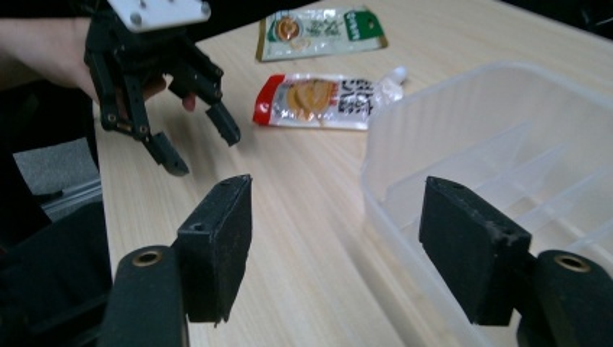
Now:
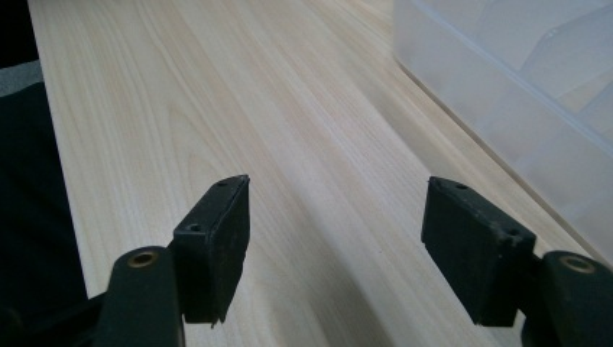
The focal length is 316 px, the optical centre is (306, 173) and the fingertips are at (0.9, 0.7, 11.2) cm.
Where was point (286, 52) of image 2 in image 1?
[288, 205]
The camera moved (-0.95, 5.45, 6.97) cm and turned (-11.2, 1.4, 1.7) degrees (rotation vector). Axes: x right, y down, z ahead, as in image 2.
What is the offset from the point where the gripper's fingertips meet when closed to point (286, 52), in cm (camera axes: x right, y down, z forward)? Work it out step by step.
In image 1: (288, 205)
Lens distortion: small
With the camera's turn undone = (288, 205) rotated by (11.2, -1.4, -1.7) degrees = (280, 144)
Shift in y = 144 - 52 = 92 px
Pixels from centre = 144 - 173 = -29 px
Depth = (focal length × move down - pixels from centre × move ahead) / shift = (316 × 5.45 - (-29) × 6.97) / 92 = (1722.2 - (-202.13)) / 92 = 1924.33 / 92 = 20.9 cm
Right of the camera = (x - centre x) × depth / focal length = (286 - 306) × 20.9 / 316 = -1.3 cm
Down from the camera = (y - centre y) × depth / focal length = (52 - 173) × 20.9 / 316 = -8.0 cm
From the fingertips = (right, down, depth) - fingertips = (-1.3, -8.0, 20.9) - (0.9, 0.7, 11.2) = (-2.2, -8.7, 9.7) cm
Between the fingers? no
